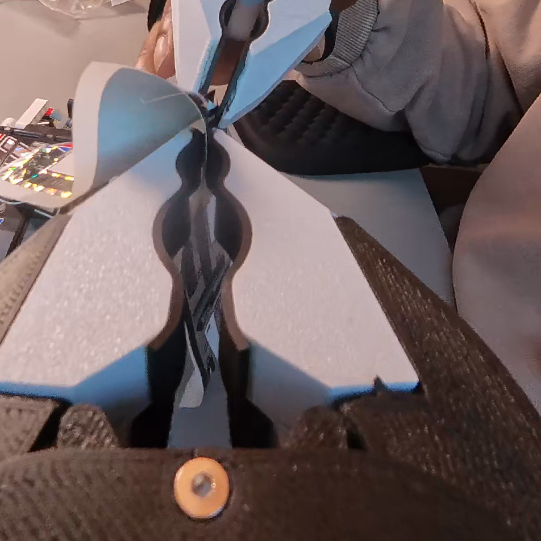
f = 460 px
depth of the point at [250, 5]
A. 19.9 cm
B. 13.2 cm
A.
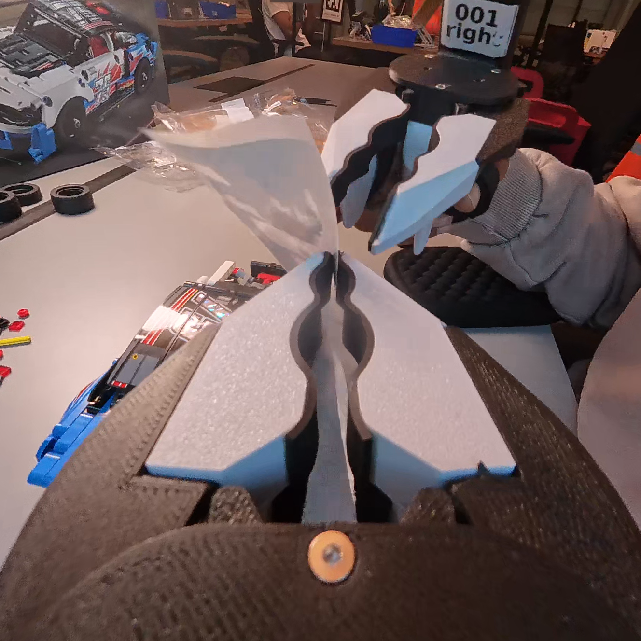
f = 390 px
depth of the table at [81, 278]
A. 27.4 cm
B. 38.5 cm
B.
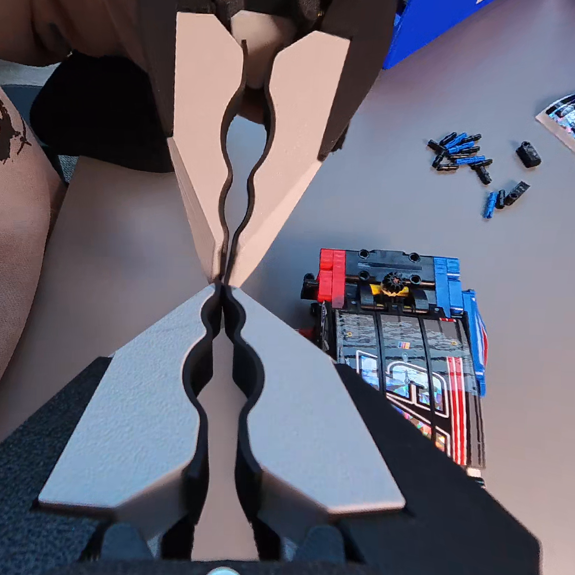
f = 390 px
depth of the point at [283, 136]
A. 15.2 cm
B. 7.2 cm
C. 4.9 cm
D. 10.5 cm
A.
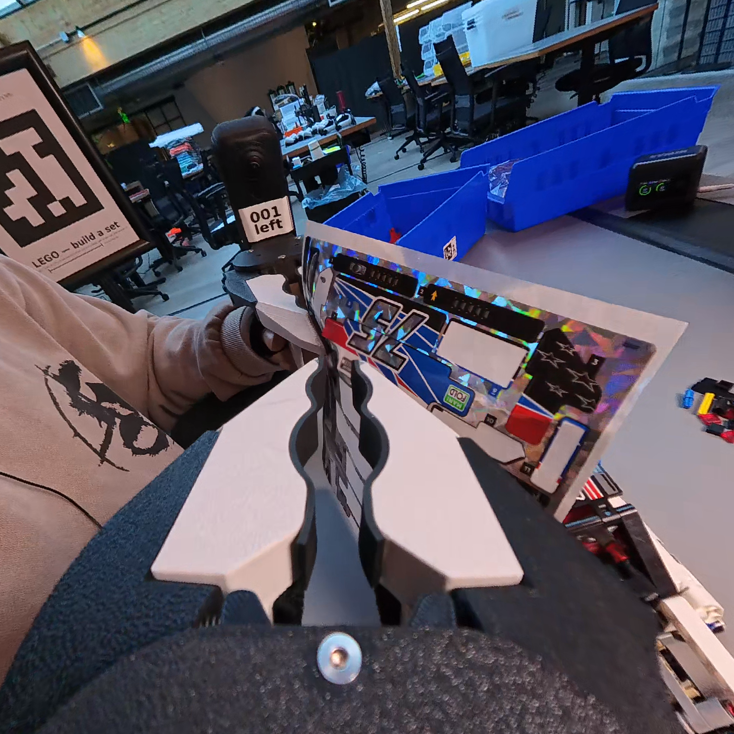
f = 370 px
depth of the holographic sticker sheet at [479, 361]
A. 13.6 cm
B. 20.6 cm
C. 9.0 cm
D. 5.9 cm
A.
